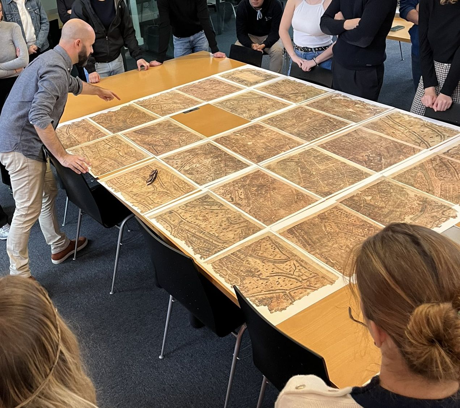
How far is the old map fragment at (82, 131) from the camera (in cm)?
269.1
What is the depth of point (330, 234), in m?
1.745
